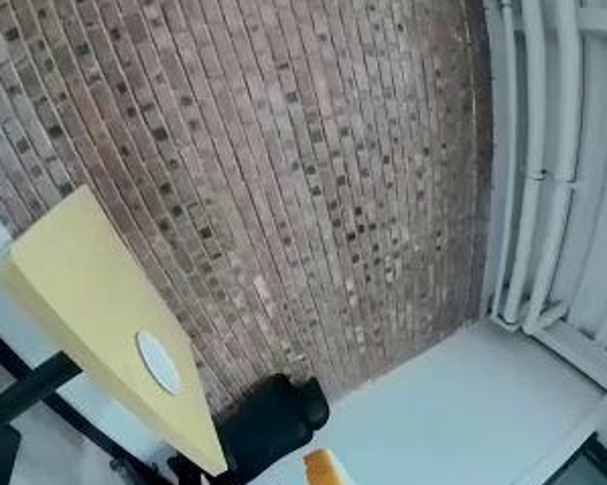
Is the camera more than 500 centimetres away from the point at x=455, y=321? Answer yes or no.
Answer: No
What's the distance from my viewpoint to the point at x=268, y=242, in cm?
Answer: Estimated at 136 centimetres.
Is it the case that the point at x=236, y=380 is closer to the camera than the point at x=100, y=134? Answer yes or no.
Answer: No
